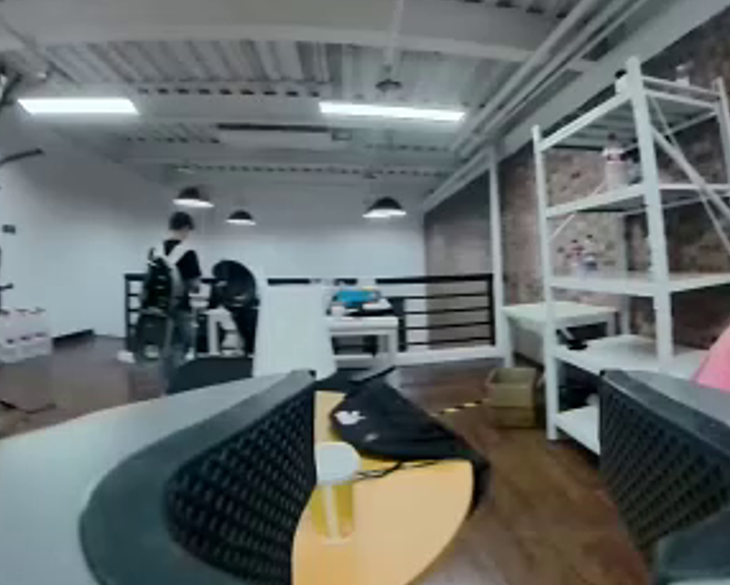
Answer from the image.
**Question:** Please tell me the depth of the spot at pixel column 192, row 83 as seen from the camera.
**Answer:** From the lens, the spot at pixel column 192, row 83 is about 3.28 m away.

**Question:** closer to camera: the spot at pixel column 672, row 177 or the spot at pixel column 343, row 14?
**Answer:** Checking the spot at pixel column 672, row 177 against the spot at pixel column 343, row 14, the one with less depth is the spot at pixel column 672, row 177.

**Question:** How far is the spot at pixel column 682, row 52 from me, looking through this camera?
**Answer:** From the lens, the spot at pixel column 682, row 52 is about 1.28 m away.

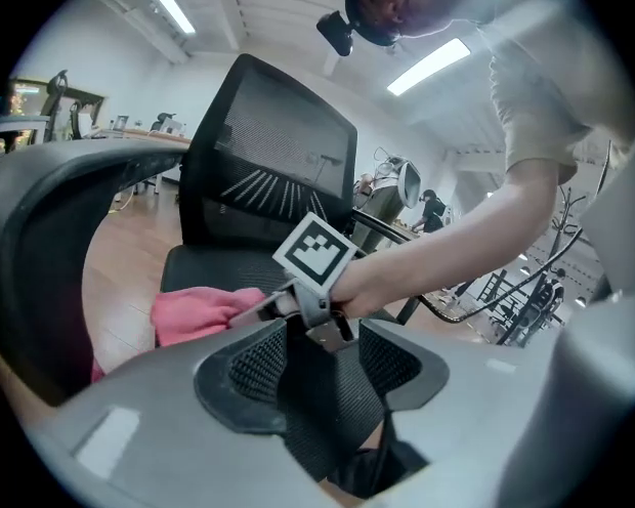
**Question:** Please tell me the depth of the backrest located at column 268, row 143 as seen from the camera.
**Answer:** From the lens, the backrest located at column 268, row 143 is about 0.31 m away.

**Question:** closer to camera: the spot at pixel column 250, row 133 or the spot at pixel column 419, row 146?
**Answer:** Checking the spot at pixel column 250, row 133 against the spot at pixel column 419, row 146, the one with less depth is the spot at pixel column 250, row 133.

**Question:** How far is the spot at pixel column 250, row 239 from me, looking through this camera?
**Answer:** From the lens, the spot at pixel column 250, row 239 is about 0.38 m away.

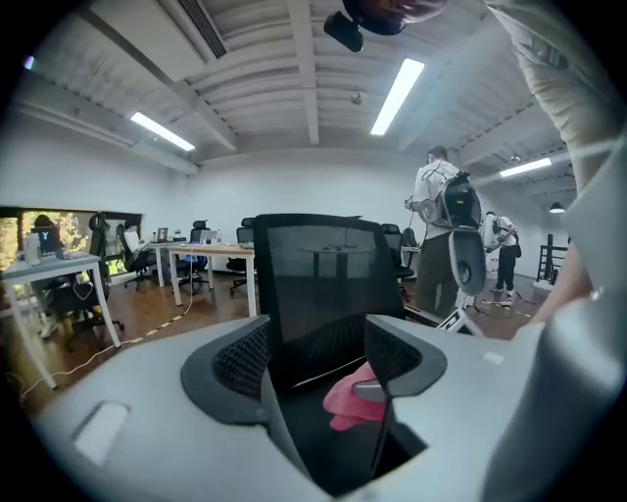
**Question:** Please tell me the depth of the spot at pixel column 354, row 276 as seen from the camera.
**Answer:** From the lens, the spot at pixel column 354, row 276 is about 0.42 m away.

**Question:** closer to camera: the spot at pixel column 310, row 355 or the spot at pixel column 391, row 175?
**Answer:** Checking the spot at pixel column 310, row 355 against the spot at pixel column 391, row 175, the one with less depth is the spot at pixel column 310, row 355.

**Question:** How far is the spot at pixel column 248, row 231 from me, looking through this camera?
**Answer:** From the lens, the spot at pixel column 248, row 231 is about 2.26 m away.

